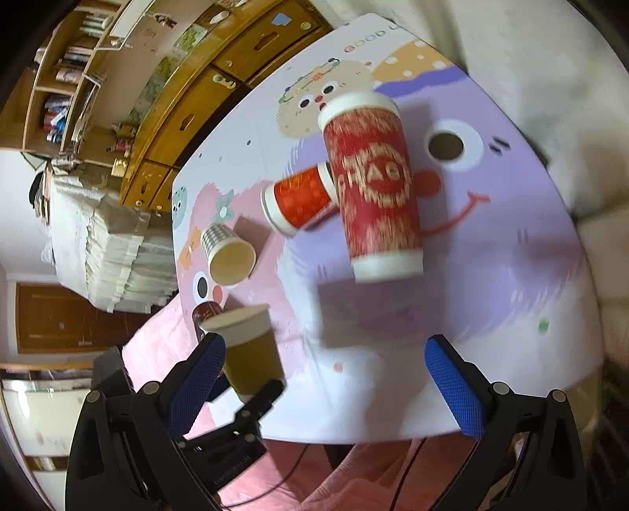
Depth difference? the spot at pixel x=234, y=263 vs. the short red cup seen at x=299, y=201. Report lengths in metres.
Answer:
about 0.088 m
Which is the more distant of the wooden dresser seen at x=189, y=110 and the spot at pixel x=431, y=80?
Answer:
the wooden dresser seen at x=189, y=110
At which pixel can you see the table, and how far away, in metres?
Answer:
x=511, y=315, 0.182 m
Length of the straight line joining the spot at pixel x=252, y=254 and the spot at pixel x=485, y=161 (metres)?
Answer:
about 0.330 m
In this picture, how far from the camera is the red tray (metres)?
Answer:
I can't find the red tray in this picture.
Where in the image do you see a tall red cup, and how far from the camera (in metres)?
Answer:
x=374, y=197, 0.188 m
